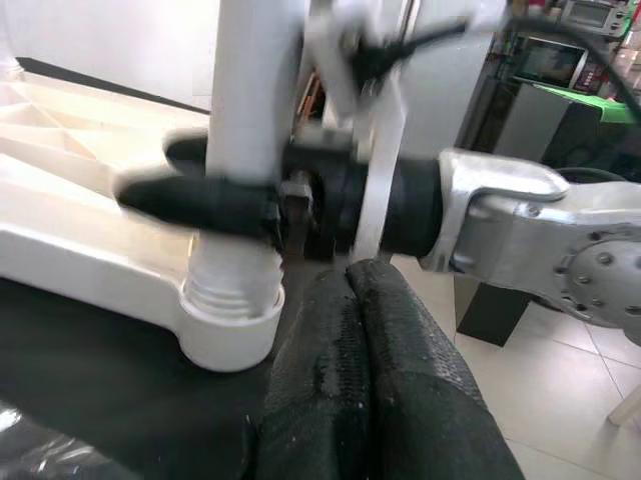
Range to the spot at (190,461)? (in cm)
around 19.9 centimeters
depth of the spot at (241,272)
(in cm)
around 22.3 centimeters
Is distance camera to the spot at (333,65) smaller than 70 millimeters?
no
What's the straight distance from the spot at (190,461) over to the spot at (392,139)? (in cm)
around 17.9 centimeters
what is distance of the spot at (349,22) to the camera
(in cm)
around 16.0 centimeters
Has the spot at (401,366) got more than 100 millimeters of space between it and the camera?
no
